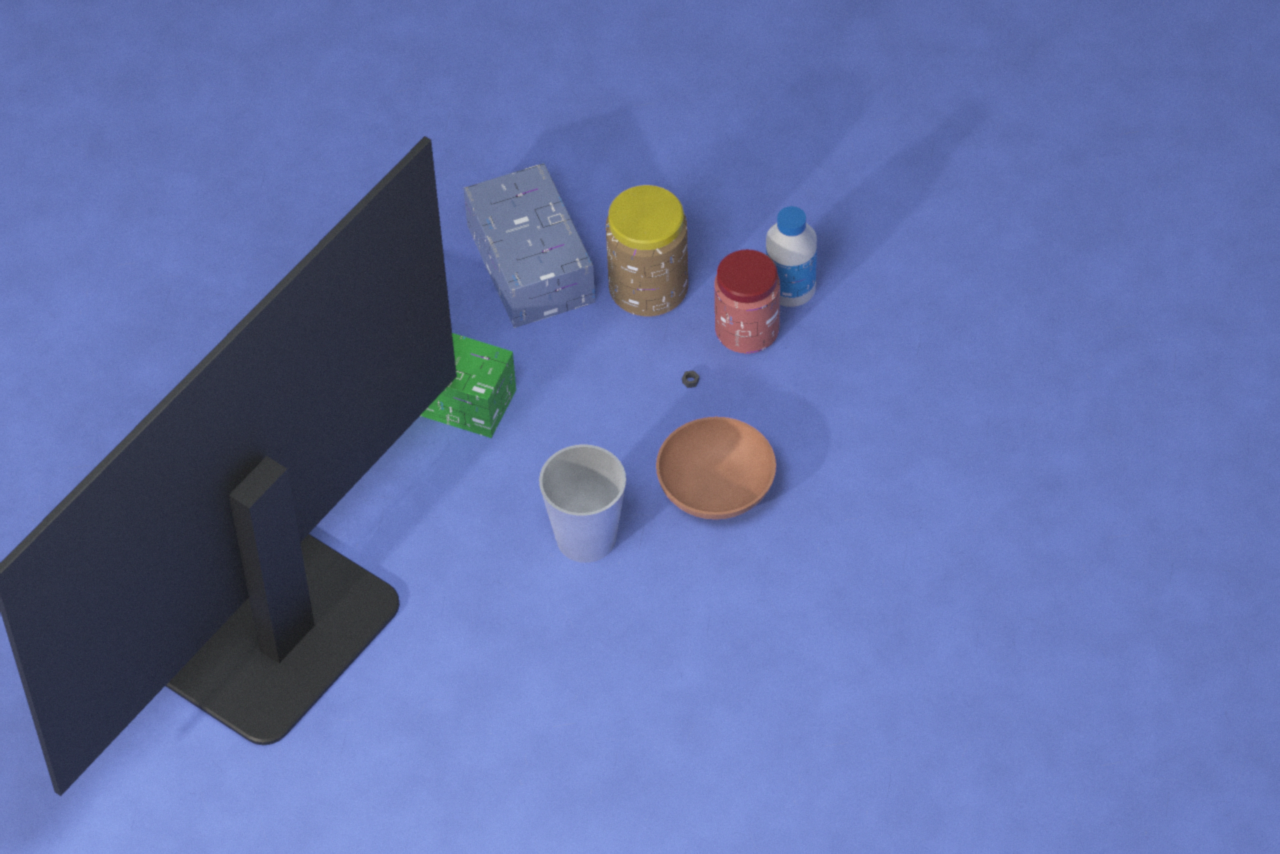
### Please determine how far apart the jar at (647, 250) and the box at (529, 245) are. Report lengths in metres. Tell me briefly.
Approximately 0.14 metres.

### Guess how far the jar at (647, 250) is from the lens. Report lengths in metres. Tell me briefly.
Its depth is about 3.83 metres.

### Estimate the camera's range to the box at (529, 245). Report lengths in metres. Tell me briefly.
Looks like 3.90 metres.

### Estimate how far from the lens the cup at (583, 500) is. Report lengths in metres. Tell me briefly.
I'd say 3.76 metres.

